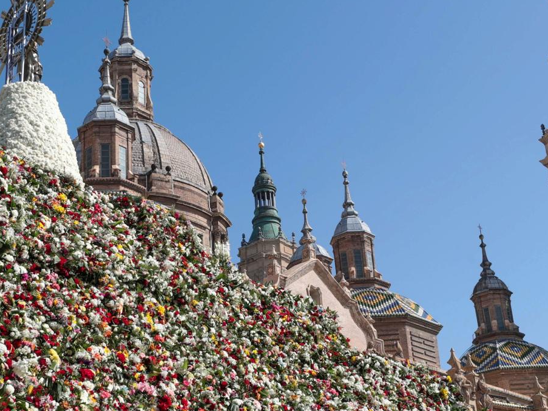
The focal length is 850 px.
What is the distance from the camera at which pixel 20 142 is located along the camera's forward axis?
15.1m

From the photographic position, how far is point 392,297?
6314cm

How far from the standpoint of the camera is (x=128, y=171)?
192ft

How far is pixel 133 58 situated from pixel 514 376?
40.3 metres

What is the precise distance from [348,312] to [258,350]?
31.2m

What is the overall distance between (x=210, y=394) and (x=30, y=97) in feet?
22.5

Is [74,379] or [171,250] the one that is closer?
[74,379]

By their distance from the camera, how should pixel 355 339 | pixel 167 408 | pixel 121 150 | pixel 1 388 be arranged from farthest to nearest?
pixel 121 150 > pixel 355 339 > pixel 167 408 > pixel 1 388

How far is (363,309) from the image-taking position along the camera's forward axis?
60698mm

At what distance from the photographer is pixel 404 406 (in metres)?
17.8

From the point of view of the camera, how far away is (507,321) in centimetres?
8155

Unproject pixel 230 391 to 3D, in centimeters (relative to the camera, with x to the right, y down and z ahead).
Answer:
(-70, 303, 1360)

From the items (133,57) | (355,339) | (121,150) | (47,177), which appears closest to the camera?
(47,177)

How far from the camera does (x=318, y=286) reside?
46.4 meters

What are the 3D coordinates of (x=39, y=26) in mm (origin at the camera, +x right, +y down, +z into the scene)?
(-5016, -3824, 17903)

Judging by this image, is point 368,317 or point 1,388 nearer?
point 1,388

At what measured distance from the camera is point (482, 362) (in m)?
69.2

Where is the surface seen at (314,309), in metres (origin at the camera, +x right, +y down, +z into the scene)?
(0.89, 2.38, 19.32)

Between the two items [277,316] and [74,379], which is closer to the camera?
[74,379]

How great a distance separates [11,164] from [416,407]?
9.82 meters

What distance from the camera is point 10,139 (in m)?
15.1

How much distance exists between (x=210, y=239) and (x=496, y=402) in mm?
23532

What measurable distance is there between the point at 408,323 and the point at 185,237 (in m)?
45.3
